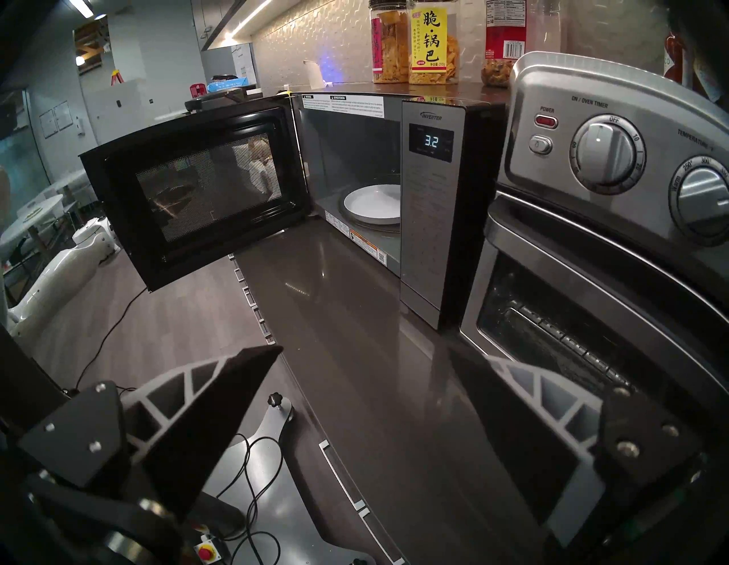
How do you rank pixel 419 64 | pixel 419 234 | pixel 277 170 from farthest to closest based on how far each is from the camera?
pixel 277 170, pixel 419 64, pixel 419 234

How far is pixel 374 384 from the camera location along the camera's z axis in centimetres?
35.0

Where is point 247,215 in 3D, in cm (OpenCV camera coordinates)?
(-26.2, -14.2, 62.7)

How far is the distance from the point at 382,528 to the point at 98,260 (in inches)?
28.83

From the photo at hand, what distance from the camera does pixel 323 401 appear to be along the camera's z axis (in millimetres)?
339

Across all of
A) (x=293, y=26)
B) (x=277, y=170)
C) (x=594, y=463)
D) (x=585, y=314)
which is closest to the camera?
(x=594, y=463)

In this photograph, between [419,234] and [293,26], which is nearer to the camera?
[419,234]

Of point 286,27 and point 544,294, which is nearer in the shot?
point 544,294

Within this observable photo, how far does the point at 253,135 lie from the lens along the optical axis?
55.8 cm

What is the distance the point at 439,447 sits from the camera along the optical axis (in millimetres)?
281

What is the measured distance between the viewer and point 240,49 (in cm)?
183.6

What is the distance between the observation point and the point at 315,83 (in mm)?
1031

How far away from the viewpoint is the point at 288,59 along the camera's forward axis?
1277 mm

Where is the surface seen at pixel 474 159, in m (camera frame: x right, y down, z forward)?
(0.108, -0.111, 0.253)

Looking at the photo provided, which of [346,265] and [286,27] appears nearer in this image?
[346,265]

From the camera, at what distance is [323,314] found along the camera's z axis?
1.507 ft

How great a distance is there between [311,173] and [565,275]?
627mm

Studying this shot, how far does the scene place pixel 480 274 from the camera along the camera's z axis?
0.290 m

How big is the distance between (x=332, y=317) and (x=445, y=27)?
525 mm

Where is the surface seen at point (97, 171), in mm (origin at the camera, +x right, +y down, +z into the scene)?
(-442, -176, 381)

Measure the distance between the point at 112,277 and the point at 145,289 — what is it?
0.608m

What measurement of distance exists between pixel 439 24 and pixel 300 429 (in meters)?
1.300

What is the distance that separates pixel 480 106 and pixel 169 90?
18.801 ft
